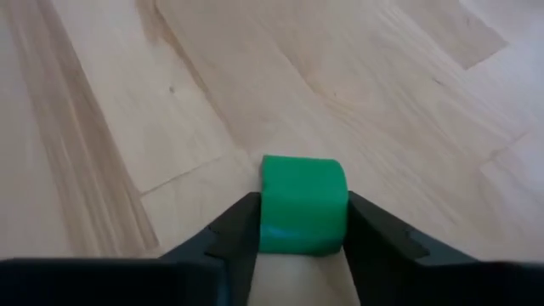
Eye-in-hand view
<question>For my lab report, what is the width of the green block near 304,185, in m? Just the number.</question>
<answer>0.029</answer>
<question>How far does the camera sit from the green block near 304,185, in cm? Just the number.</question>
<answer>9.9</answer>
